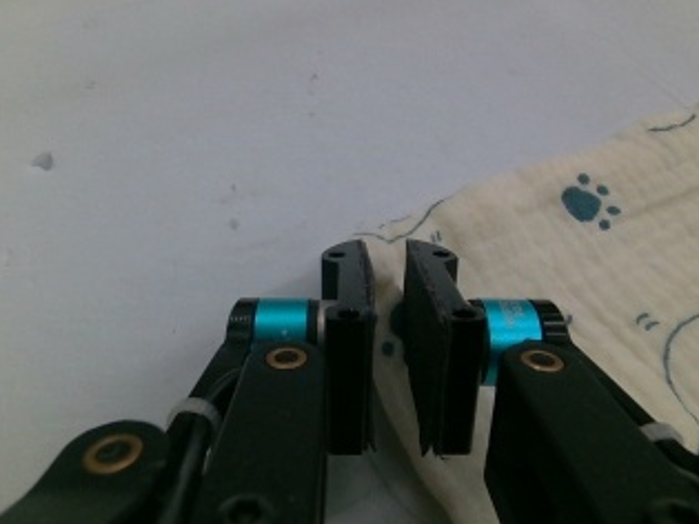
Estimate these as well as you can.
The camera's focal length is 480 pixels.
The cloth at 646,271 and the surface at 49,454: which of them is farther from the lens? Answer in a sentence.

Comparing how far the cloth at 646,271 and the surface at 49,454 are from the camera, the farther is the cloth at 646,271.

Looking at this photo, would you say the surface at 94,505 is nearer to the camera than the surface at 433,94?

Yes

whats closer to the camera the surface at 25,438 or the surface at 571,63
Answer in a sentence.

Looking at the surface at 25,438 and the surface at 571,63, what sits nearer the lens is the surface at 25,438.

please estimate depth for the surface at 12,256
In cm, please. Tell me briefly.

The depth of the surface at 12,256 is 11.7cm.

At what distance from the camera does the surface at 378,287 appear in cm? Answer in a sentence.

Seen from the camera, the surface at 378,287 lies at a depth of 10.1cm.

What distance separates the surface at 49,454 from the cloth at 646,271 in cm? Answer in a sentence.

The cloth at 646,271 lies at a distance from the surface at 49,454 of about 14.5cm.

